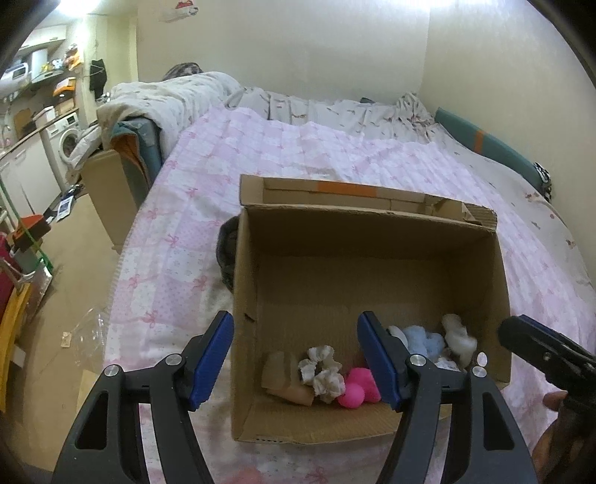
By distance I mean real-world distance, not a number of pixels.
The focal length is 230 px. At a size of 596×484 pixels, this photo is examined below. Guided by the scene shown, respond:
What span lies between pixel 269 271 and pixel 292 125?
28.29 inches

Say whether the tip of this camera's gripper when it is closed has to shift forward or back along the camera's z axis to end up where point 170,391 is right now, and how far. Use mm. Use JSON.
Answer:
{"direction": "back", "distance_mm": 73}

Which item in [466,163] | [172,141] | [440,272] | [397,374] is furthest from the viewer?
[466,163]

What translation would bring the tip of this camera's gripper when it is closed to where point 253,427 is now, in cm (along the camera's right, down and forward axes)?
(-3.3, 10.3, 1.0)

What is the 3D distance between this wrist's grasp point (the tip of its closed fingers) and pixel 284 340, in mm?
126

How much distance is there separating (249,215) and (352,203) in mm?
221

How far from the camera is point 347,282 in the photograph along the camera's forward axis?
0.883ft

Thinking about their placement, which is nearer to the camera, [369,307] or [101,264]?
[369,307]

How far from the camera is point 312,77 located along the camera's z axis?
125.5 cm

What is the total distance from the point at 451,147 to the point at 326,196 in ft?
3.624

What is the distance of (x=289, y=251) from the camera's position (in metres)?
0.263

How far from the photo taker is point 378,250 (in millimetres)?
258

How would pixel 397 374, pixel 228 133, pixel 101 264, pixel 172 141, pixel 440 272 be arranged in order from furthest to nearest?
pixel 101 264
pixel 228 133
pixel 172 141
pixel 440 272
pixel 397 374

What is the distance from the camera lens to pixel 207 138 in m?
0.515

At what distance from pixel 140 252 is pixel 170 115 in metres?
0.319

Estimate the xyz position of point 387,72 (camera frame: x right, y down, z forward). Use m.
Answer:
(0.682, -1.345, 1.203)

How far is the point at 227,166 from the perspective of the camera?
481 millimetres

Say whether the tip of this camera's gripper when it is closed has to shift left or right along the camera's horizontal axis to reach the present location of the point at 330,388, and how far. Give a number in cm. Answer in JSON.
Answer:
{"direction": "right", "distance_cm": 3.4}

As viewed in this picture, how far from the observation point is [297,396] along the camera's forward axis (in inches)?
8.05

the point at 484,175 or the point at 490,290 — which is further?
the point at 484,175

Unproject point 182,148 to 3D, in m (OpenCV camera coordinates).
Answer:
(-0.260, -0.240, 0.443)

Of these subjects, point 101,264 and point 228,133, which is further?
point 101,264

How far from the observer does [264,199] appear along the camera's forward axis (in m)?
0.350

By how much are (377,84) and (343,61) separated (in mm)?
308

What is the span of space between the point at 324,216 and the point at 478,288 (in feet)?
0.726

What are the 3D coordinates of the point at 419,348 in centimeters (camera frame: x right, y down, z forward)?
(13.0, 10.0, 20.1)

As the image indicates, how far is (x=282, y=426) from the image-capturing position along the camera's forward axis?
0.148 metres
